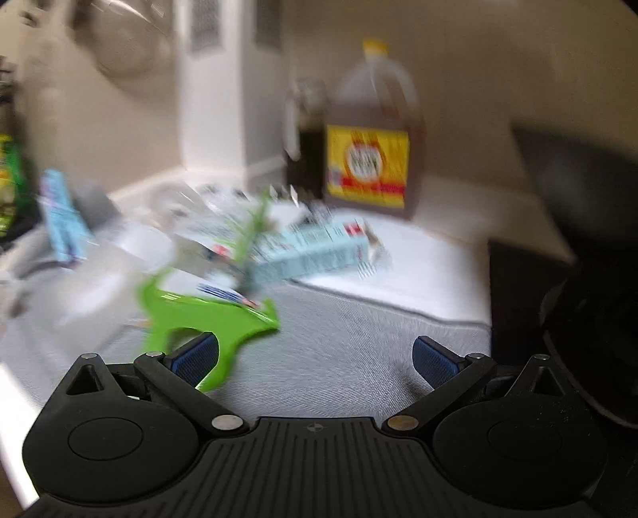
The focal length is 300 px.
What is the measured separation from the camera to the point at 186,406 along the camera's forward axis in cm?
6.1

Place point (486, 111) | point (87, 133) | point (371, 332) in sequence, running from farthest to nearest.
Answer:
point (486, 111), point (87, 133), point (371, 332)

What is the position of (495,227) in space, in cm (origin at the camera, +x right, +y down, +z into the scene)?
(26.6, -6.1, 39.4)

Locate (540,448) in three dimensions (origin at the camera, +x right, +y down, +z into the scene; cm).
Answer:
(4.5, 3.6, 3.9)

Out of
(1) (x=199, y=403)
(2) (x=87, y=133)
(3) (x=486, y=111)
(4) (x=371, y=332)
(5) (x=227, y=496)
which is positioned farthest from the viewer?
(3) (x=486, y=111)

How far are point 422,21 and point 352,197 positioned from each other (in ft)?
1.051

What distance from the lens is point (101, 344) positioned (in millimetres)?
175

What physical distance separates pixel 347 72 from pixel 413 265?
36.0 cm

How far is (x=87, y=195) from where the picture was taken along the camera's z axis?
0.302m

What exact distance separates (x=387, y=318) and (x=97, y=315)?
0.762 feet

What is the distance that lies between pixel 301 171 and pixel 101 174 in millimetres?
298

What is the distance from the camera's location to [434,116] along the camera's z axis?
40.3 centimetres

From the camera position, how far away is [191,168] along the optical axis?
0.465 meters

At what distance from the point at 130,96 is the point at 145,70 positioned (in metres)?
0.049

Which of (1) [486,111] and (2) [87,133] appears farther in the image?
(1) [486,111]

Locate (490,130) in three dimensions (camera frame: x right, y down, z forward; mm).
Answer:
(266, -213, 375)

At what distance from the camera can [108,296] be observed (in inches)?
8.13

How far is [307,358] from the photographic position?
0.182 m

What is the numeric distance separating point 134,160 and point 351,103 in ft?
1.076

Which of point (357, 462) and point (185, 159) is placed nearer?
point (357, 462)

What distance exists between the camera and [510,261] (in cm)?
28.5

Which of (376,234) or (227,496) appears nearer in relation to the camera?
(227,496)

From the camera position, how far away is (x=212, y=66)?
36.2 cm
